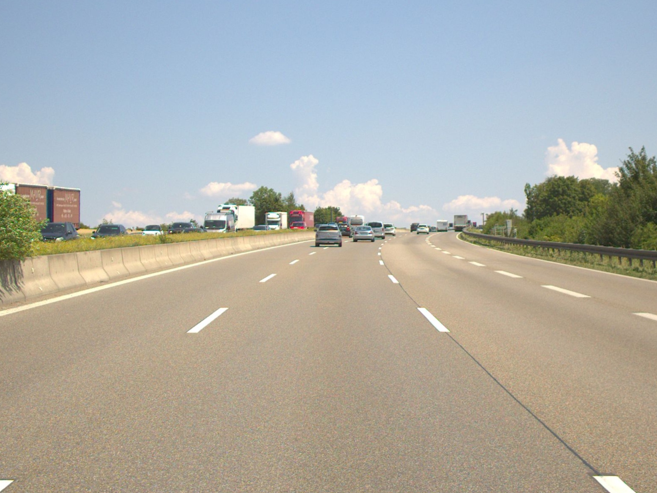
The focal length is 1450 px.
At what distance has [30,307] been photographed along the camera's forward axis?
84.3ft

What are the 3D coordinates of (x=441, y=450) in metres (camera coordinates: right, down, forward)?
(0.77, 1.38, 9.92)

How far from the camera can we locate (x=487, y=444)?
10131 millimetres

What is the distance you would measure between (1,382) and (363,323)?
895 cm

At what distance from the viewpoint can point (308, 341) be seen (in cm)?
1879

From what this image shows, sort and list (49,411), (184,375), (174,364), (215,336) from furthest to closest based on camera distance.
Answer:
(215,336) > (174,364) > (184,375) > (49,411)

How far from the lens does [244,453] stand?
9.67 m

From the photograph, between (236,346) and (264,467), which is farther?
(236,346)

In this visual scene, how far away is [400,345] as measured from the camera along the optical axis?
18.2 m

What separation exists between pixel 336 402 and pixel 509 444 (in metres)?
2.57

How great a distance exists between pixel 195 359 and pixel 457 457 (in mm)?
7153

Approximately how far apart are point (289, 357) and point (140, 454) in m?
7.02

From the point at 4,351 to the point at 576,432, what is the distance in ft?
27.7

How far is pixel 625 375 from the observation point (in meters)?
15.0

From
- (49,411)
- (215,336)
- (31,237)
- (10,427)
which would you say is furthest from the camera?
(31,237)

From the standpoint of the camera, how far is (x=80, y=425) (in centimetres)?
1092

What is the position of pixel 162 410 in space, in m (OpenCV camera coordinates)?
(-1.36, 1.33, 11.87)

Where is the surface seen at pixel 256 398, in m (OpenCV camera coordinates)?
(-0.63, 1.32, 12.68)

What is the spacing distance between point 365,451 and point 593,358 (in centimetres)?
766

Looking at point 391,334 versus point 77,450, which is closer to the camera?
point 77,450

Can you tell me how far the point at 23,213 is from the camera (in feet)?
87.8

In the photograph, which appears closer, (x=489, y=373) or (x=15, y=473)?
(x=15, y=473)

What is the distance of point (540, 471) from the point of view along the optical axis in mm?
9021
